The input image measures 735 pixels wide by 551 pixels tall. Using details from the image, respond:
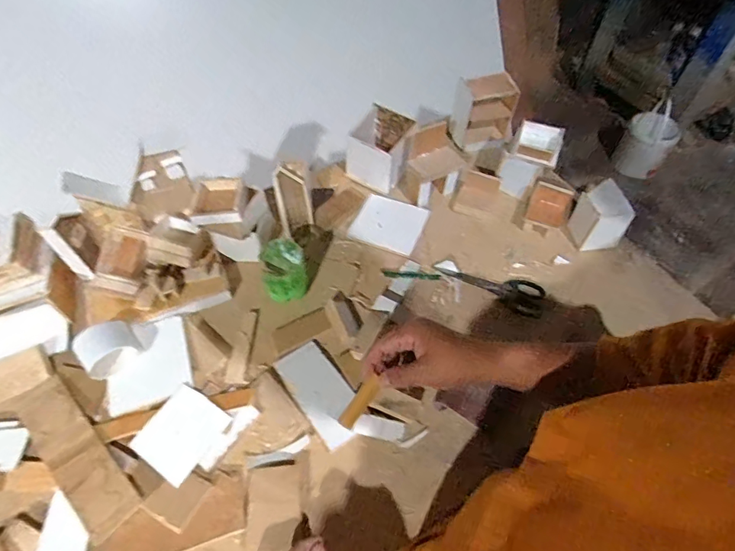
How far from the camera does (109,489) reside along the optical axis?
0.458 metres

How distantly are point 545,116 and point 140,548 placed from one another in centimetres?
80.9

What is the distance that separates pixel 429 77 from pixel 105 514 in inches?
44.05

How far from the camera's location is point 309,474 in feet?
1.619

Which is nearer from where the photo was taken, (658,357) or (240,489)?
(658,357)

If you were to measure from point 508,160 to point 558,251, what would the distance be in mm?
156

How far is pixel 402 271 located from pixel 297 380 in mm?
207

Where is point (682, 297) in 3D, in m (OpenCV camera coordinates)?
(0.434, 0.029, 0.631)

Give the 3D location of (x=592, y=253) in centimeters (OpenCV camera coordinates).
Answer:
(32.9, -3.3, 66.5)

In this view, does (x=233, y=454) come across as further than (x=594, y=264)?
No

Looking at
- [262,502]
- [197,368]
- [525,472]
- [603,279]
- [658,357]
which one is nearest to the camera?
[525,472]

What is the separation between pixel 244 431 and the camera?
1.691 feet

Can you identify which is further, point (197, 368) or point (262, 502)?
point (197, 368)

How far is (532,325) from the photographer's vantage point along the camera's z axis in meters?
0.589

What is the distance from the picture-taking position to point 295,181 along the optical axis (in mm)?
632

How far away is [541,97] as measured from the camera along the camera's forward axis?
70.2 cm

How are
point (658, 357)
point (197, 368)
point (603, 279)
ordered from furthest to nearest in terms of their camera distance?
point (603, 279) > point (197, 368) > point (658, 357)

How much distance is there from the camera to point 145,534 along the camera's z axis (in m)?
0.454

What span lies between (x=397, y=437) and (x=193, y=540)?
0.741 ft

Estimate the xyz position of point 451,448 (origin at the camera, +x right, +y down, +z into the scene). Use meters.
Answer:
(0.093, 0.191, 0.511)

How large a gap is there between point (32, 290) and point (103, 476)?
24.3cm

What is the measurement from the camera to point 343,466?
1.629 ft

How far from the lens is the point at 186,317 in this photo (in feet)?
1.931
